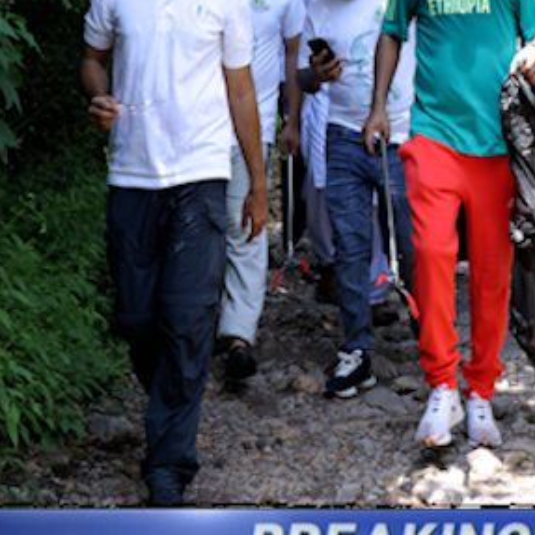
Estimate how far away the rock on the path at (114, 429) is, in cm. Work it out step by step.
Edge pixels: (88, 431), (140, 431)
Physical size ≈ 20.0 cm
Size in pixels = 140 − 88 = 52 px
Focal length ≈ 1660 px
Distance from the camera = focal length × physical size / size in pixels = 1660 × 20.0 / 52 = 638.5 cm
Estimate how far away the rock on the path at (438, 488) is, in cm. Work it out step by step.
Edge pixels: (409, 491), (467, 491)
Physical size ≈ 21.0 cm
Size in pixels = 467 − 409 = 58 px
Distance from the camera = focal length × physical size / size in pixels = 1660 × 21.0 / 58 = 601.0 cm
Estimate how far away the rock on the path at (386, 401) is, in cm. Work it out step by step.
Edge pixels: (365, 392), (408, 413)
Physical size ≈ 20.5 cm
Size in pixels = √((408 − 365)² + (413 − 392)²) = 48 px
Distance from the camera = focal length × physical size / size in pixels = 1660 × 20.5 / 48 = 709.0 cm
